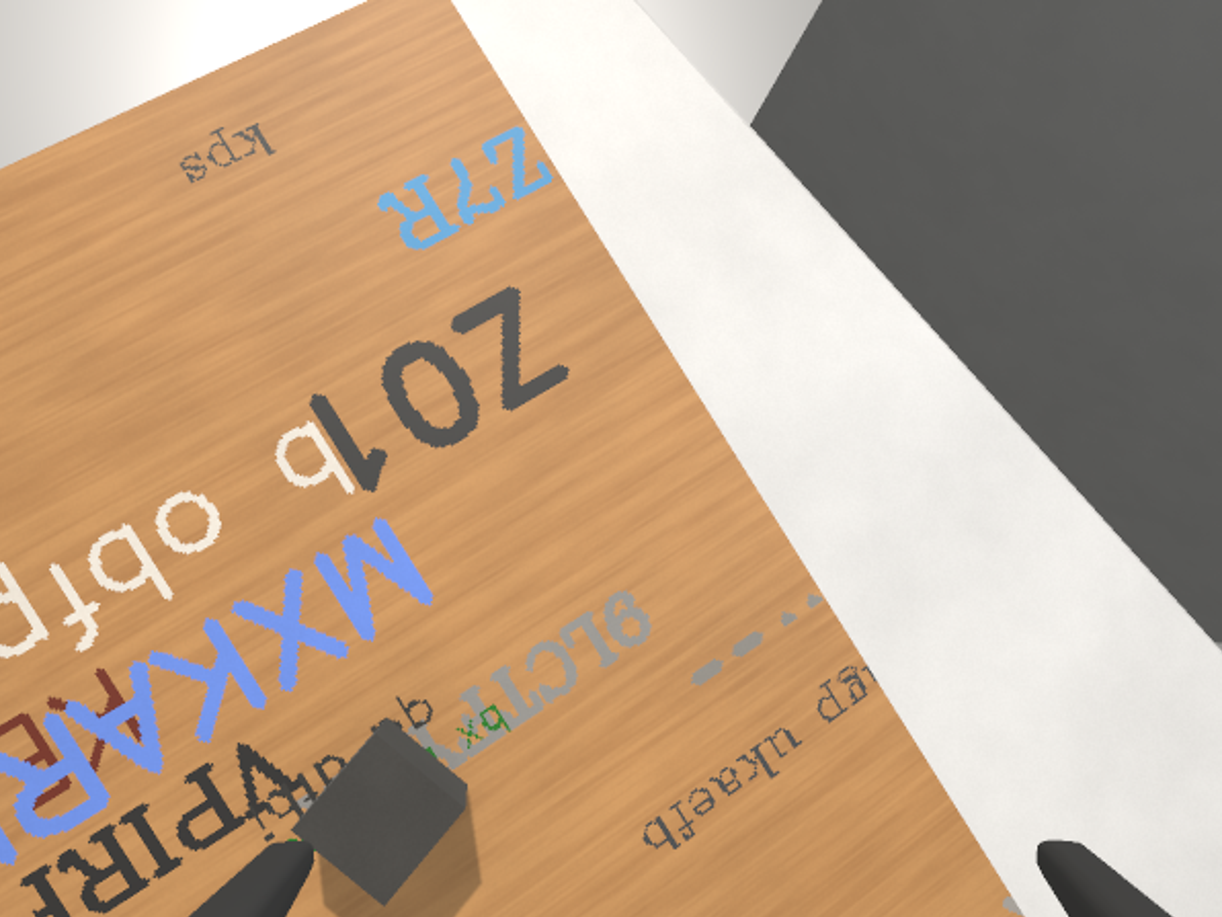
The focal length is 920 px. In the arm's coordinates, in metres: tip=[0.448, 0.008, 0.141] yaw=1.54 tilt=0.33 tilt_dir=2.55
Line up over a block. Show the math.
Block: pixel (384, 811)
Where the gripper would land: (569, 710)
Offset right in the image ≈ -0.043 m
Offset up in the image ≈ -0.017 m
Image right, in the arm's axes = (cos(yaw), sin(yaw)) = (cos(1.54), sin(1.54)) = (0.031, 1.000)
Image up, in the arm's axes = (-sin(yaw), cos(yaw)) = (-1.000, 0.031)
Move = offset right × image right + offset up × image up = -0.043 × (0.031, 1.000) + (-0.017) × (-1.000, 0.031) = (0.016, -0.044) m
New position = tip + move = (0.448, 0.008) + (0.016, -0.044) = (0.464, -0.036) m
Length of the move = √(0.016² + (-0.044)²) = 0.047 m
Lined up to begin with (within 0.02 m)? 0.047 ≥ 0.02, so no
